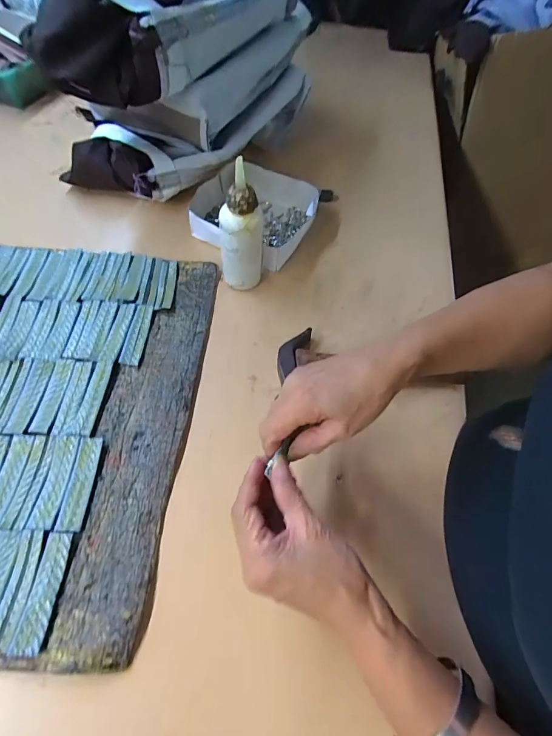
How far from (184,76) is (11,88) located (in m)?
0.395

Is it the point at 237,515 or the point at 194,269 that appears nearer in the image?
the point at 237,515

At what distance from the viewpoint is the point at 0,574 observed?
0.275m

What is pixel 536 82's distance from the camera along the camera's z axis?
82.7 centimetres

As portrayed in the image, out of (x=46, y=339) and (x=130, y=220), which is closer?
(x=46, y=339)

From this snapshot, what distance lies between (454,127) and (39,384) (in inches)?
38.08

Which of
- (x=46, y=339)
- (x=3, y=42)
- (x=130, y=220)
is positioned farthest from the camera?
(x=3, y=42)

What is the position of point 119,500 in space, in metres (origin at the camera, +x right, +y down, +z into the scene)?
(-0.133, 0.113, 0.314)

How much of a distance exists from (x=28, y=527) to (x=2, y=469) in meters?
0.058

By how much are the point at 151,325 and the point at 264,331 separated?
12.5 cm

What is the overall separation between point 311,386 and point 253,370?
151 mm

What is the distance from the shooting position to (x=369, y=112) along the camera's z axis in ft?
2.760

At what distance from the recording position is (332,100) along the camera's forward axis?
29.60 inches

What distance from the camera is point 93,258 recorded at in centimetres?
44.7

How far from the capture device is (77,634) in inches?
10.27

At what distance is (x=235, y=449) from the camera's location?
13.62 inches

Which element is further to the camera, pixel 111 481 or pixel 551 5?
pixel 551 5

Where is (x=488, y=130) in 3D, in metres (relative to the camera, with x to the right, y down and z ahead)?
(0.511, -0.574, 0.889)

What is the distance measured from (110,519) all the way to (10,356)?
197mm

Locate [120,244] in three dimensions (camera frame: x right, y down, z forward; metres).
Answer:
(-0.212, -0.169, 0.503)

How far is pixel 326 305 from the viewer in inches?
17.68

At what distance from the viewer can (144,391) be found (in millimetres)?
367

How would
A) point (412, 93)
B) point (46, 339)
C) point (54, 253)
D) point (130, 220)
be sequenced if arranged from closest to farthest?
point (46, 339), point (54, 253), point (130, 220), point (412, 93)
